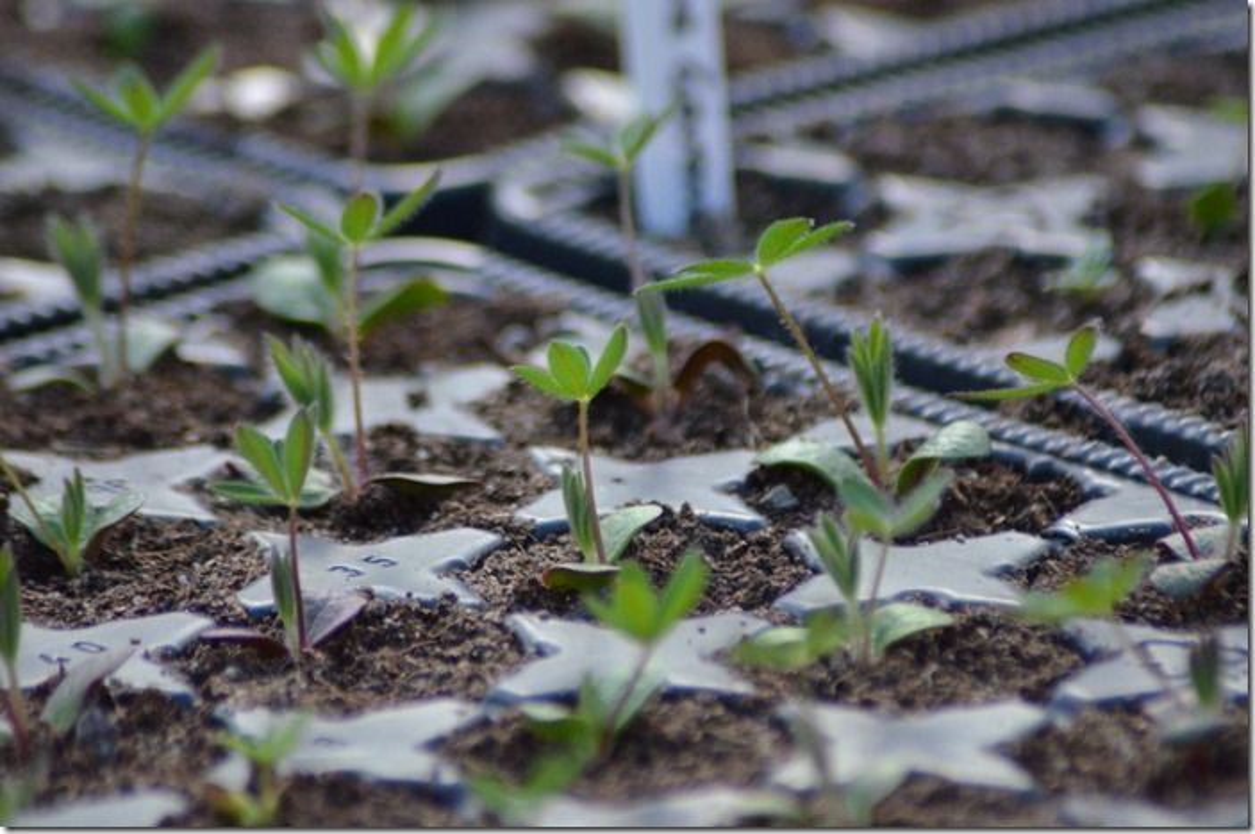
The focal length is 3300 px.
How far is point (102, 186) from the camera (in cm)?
80.2
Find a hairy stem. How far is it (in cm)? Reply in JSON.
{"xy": [129, 247], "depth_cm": 67.7}
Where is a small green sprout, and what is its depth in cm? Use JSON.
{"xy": [143, 124], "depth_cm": 65.5}
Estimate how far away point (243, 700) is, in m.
0.524
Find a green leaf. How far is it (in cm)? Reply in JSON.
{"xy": [1088, 592], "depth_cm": 48.5}
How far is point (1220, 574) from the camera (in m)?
0.535
